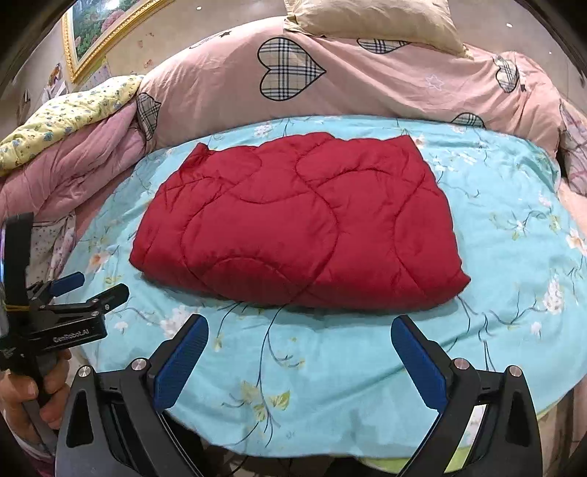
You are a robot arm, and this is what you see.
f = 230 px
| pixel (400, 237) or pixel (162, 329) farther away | Pixel (162, 329). |
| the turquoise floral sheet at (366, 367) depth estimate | 20.6 centimetres. |
